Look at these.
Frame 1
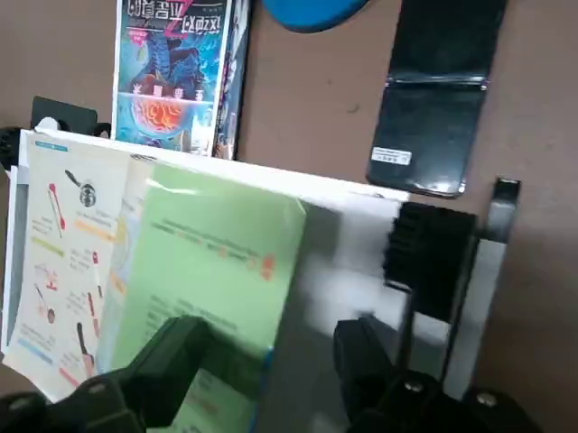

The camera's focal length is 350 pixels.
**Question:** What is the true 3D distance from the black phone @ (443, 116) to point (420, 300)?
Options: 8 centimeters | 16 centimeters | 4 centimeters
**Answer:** 16 centimeters

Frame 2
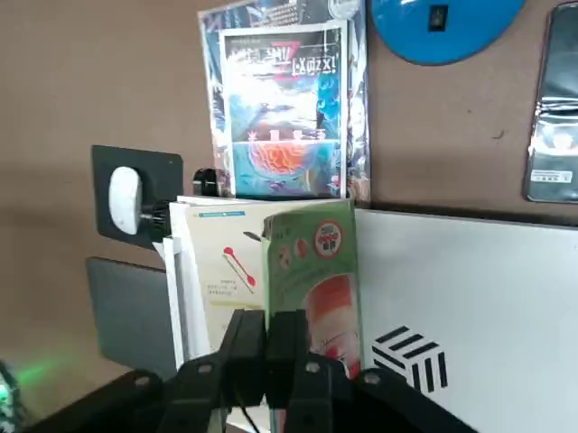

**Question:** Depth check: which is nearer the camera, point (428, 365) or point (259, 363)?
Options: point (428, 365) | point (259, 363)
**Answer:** point (259, 363)

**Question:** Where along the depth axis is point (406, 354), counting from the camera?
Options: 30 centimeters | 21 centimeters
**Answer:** 30 centimeters

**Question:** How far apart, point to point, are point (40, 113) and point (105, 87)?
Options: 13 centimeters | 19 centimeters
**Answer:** 19 centimeters

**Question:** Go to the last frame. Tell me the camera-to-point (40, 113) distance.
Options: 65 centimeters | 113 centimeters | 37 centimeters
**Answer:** 65 centimeters

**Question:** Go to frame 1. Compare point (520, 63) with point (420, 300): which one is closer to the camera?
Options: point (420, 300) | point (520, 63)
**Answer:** point (420, 300)

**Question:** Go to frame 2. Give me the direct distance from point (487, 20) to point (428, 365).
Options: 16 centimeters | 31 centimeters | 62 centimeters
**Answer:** 31 centimeters

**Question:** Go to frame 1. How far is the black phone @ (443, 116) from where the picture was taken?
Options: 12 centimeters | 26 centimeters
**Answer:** 26 centimeters

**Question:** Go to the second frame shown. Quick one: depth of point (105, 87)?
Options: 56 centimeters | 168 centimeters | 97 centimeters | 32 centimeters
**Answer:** 56 centimeters

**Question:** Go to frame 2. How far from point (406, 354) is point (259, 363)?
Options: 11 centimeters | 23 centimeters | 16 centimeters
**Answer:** 23 centimeters

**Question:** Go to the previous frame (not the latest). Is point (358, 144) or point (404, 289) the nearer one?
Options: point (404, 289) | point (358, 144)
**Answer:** point (404, 289)

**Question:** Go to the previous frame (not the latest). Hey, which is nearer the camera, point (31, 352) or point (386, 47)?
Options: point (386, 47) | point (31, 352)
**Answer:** point (386, 47)

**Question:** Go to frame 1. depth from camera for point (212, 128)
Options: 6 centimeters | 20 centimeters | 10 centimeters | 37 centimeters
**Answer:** 37 centimeters

